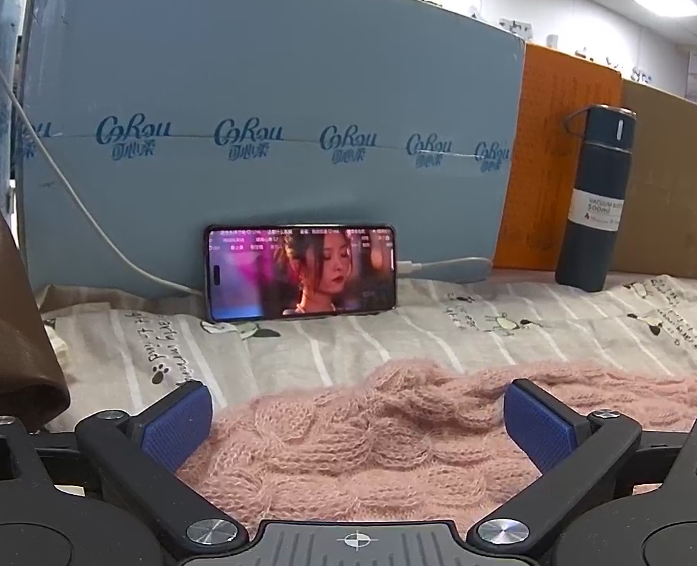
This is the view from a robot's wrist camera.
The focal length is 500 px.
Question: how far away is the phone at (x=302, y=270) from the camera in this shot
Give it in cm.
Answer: ~37.9 centimetres

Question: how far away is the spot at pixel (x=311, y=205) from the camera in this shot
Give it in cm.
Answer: ~39.0 centimetres

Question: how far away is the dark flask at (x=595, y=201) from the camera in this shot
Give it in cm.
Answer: ~51.0 centimetres

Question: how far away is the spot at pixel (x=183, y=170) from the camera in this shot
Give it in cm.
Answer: ~33.0 centimetres

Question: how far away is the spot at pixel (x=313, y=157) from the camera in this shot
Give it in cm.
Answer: ~37.9 centimetres

